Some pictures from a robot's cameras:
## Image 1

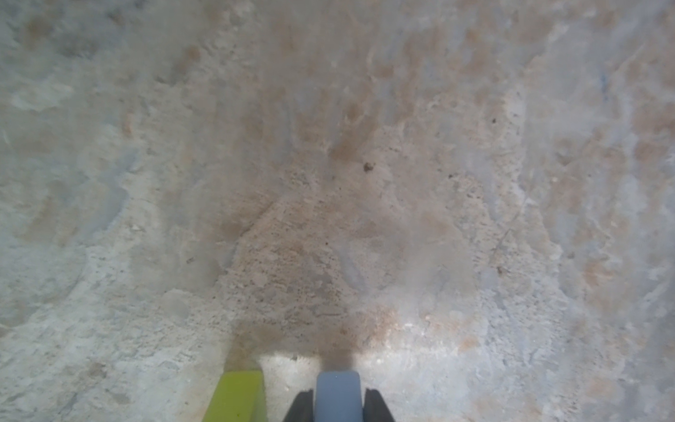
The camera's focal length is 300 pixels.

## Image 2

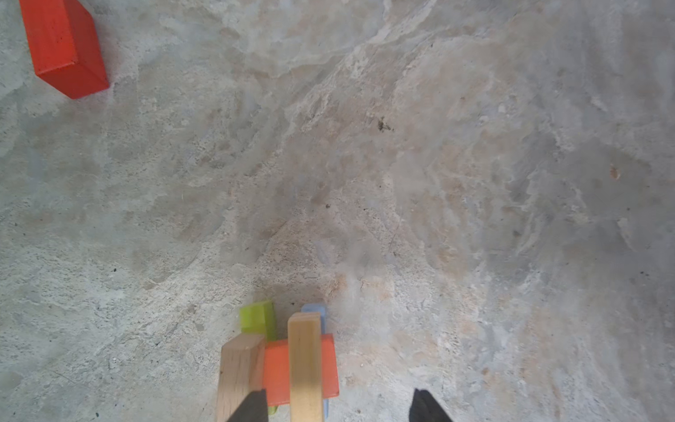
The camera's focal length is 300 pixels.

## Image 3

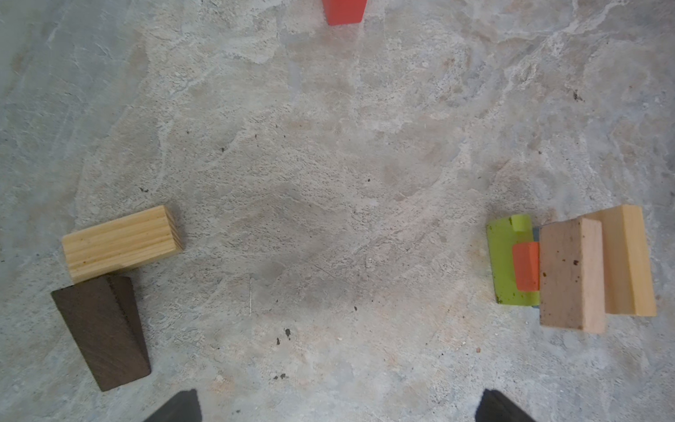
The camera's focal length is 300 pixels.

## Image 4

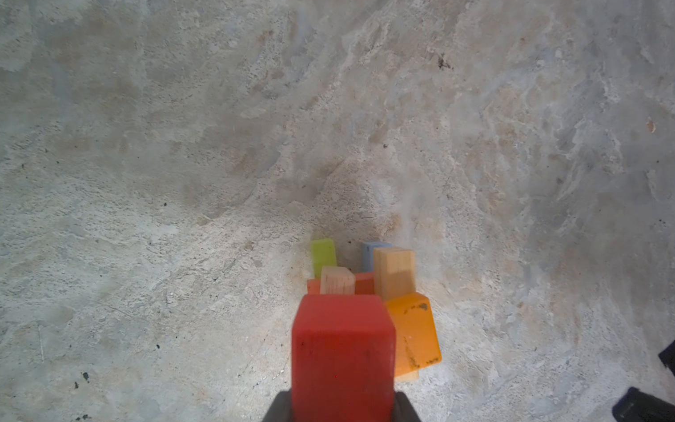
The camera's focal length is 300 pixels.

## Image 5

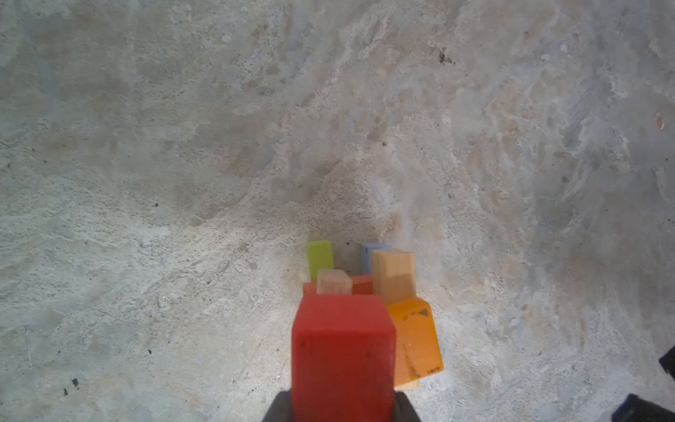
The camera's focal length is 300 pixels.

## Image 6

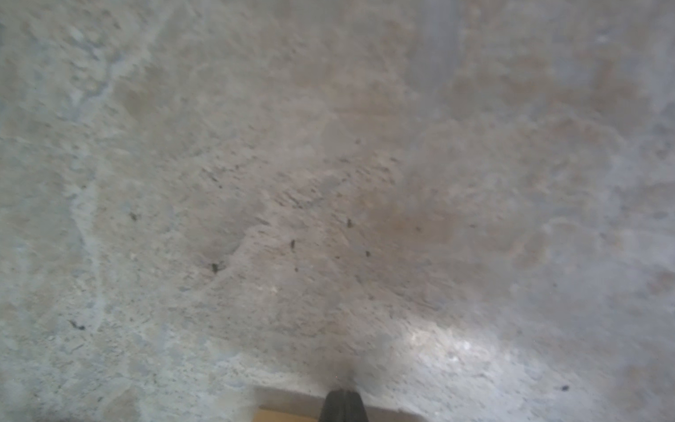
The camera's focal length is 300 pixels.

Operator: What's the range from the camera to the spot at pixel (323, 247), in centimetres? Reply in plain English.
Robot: About 8.3 cm.
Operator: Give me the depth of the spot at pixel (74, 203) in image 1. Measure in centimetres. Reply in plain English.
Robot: The camera is 9.4 cm from the spot at pixel (74, 203) in image 1.
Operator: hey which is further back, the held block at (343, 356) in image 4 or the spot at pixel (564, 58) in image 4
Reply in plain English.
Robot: The spot at pixel (564, 58) in image 4 is the more distant one.
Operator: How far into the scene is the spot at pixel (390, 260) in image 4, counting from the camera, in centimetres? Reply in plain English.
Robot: Its depth is about 14.3 cm.
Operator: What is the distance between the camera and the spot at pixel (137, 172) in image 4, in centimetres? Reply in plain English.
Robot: About 20.5 cm.
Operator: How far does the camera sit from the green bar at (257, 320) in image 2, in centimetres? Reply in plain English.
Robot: Its depth is about 17.7 cm.
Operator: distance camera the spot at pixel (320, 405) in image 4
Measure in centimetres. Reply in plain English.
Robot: Roughly 8.0 cm.
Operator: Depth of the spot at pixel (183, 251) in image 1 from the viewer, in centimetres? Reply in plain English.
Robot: Depth: 9.8 cm.
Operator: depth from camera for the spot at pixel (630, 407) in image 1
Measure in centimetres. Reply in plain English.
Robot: Looks like 11.9 cm.
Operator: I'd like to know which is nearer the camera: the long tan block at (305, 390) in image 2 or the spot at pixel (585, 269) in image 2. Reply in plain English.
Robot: The long tan block at (305, 390) in image 2.
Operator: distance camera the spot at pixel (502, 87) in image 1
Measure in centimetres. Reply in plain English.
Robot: Looks like 9.3 cm.
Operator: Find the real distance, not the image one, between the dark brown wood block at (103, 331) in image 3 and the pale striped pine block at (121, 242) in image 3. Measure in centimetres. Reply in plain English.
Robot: About 5.0 cm, straight-line.
